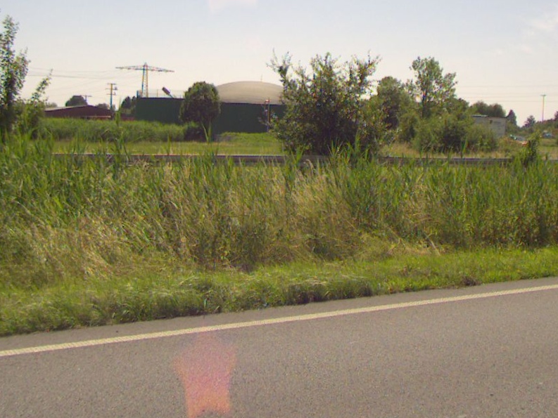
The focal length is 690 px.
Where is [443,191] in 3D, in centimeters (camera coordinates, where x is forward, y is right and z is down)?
(1168, 272, -29)

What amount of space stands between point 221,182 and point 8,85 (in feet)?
26.1

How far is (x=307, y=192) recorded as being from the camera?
33.7 ft

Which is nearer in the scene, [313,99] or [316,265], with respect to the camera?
[316,265]

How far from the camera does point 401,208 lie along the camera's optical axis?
11906 mm

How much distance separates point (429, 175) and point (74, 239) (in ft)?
21.9

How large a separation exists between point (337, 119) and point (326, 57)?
181 centimetres

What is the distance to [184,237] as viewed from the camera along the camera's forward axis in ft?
30.9

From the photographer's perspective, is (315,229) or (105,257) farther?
(315,229)

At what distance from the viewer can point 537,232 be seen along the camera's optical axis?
12.1 m

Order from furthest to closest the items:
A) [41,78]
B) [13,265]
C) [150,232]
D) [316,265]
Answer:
[41,78], [150,232], [316,265], [13,265]

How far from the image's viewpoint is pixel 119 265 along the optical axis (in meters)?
8.29

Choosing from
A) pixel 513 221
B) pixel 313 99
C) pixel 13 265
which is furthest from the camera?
pixel 313 99

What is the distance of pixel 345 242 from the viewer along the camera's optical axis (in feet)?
32.8

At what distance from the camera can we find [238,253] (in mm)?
9191

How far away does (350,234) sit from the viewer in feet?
33.2

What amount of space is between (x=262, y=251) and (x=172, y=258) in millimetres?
1299

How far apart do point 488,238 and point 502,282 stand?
11.4 feet

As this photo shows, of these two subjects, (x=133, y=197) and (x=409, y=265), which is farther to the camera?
(x=133, y=197)

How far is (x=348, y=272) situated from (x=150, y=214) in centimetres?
306

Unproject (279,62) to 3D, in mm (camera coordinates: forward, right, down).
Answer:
(20891, 12, -4288)

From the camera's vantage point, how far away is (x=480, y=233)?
11740mm

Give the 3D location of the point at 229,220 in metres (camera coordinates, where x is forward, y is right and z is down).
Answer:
(9.45, -0.69, 0.15)
